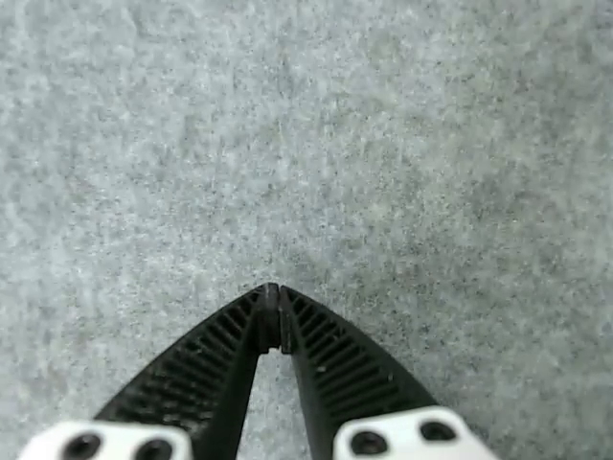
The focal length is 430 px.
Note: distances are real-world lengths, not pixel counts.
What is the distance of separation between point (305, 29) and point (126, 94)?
2.47 inches

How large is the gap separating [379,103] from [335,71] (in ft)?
0.057

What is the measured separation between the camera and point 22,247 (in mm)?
146

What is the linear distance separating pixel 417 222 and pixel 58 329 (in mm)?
119

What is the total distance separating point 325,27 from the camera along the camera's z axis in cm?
14.0

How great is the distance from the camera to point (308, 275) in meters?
0.134

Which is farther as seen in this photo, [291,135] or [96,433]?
[291,135]

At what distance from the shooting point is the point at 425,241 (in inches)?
5.17

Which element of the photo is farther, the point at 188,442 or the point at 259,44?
the point at 259,44

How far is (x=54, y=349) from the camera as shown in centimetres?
14.1

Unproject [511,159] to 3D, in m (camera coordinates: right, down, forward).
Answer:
(0.065, -0.020, 0.131)

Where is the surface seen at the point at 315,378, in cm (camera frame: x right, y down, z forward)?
(0.4, 3.2, 9.2)

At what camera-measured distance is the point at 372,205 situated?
13.4cm

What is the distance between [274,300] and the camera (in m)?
0.125

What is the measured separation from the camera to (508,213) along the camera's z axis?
0.425ft

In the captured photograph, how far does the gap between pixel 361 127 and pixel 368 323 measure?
0.197 feet

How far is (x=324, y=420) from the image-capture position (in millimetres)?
81

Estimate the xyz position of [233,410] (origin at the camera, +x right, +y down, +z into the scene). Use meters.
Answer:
(-0.013, 0.039, 0.093)

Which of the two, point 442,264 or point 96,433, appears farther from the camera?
point 442,264

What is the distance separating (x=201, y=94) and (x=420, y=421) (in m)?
0.115

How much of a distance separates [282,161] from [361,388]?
0.076m
